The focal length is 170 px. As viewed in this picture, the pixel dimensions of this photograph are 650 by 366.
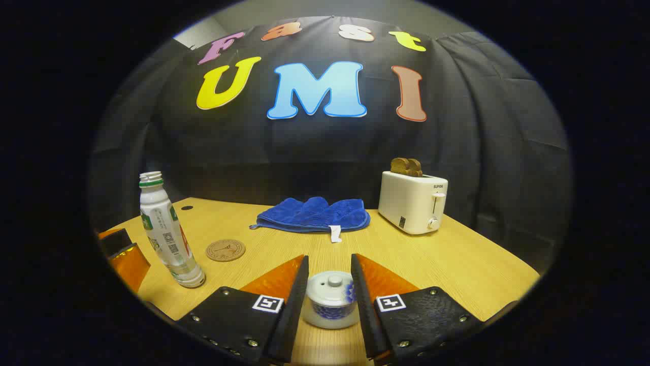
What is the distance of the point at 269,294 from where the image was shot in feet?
0.243

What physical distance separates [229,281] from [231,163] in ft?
1.927

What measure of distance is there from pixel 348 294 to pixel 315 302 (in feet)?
0.091

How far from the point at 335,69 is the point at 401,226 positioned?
75.7 centimetres

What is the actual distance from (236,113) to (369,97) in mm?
586

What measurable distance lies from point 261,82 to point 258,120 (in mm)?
236

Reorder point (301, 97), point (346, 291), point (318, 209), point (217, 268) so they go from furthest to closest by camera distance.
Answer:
point (301, 97) → point (318, 209) → point (217, 268) → point (346, 291)

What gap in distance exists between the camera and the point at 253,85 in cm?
57.0

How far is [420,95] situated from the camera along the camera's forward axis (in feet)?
1.895

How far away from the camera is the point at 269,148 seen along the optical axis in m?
0.605

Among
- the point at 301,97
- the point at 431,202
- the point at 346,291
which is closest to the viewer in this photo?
the point at 346,291

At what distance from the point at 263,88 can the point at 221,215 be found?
62.3 centimetres

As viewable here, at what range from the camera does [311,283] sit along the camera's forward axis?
0.122 metres

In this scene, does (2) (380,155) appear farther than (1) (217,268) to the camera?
Yes

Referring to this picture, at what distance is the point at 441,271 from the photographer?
0.198 meters

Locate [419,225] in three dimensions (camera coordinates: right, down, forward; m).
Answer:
(0.232, 0.107, 0.351)

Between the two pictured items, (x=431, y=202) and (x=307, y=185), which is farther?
(x=307, y=185)

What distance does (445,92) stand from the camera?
1.817ft

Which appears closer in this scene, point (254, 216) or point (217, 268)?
point (217, 268)

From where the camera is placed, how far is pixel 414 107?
0.585 metres

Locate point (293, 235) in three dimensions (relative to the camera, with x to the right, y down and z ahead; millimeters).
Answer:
(-75, 128, 363)

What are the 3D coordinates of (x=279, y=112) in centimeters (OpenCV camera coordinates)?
(-18.8, -34.6, 58.2)

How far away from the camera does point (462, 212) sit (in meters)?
0.516
